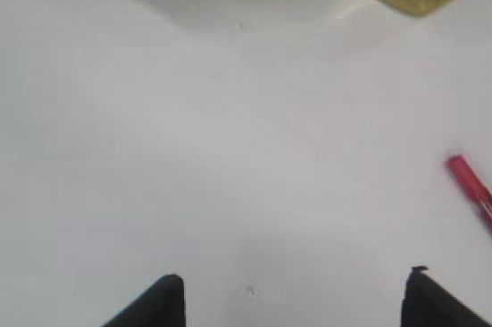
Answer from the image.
* **fingers to the red pen forward along the gripper's pointing direction (centimeters):** 18.7
* **the red pen offset from gripper (L/R) (centimeters):** right by 14.3
